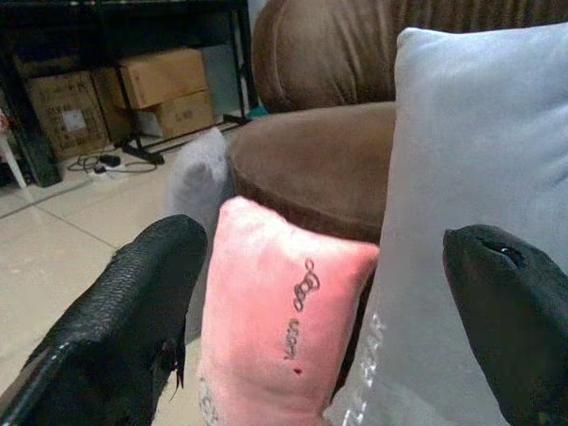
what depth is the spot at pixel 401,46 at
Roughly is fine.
approx. 345 millimetres
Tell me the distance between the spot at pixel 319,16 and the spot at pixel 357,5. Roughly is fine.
approx. 98 millimetres
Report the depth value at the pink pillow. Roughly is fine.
approx. 470 millimetres
